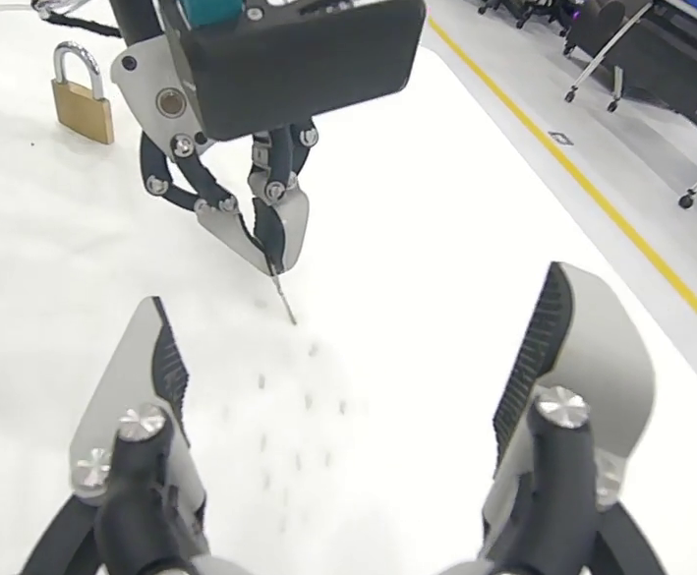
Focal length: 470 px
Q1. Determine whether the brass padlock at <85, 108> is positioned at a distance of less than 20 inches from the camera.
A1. Yes.

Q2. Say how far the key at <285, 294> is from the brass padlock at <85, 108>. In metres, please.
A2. 0.197 metres.

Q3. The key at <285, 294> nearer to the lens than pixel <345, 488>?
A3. No.

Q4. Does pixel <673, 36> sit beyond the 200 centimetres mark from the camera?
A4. Yes.

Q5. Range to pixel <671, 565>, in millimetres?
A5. 232 millimetres.

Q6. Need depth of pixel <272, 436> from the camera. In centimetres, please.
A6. 22.0 centimetres.

